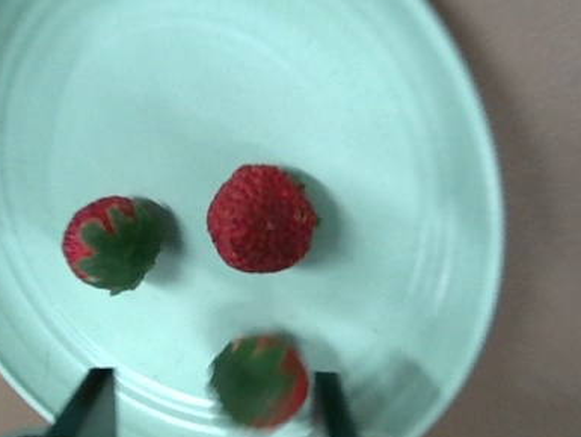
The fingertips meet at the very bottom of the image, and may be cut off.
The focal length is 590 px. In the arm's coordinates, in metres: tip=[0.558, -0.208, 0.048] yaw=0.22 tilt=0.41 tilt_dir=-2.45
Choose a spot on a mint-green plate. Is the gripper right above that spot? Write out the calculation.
Mint-green plate: pixel (215, 27)
Going straight down, the gripper lands at: (234, 390)
Gap right in the image: about -0.012 m
Gap up in the image: about 0.106 m
Image right, in the arm's axes = (cos(yaw), sin(yaw)) = (cos(0.22), sin(0.22)) = (0.976, 0.218)
Image up, in the arm's axes = (-sin(yaw), cos(yaw)) = (-0.218, 0.976)
Move = gap right * image right + gap up * image up = -0.012 * (0.976, 0.218) + 0.106 * (-0.218, 0.976) = (-0.035, 0.101) m
Goal = tip + move = (0.558, -0.208) + (-0.035, 0.101) = (0.523, -0.107) m
Length of the move = sqrt((-0.035)^2 + 0.101^2) = 0.107 m
Lined up (within 0.02 m)? 0.107 >= 0.02, so no
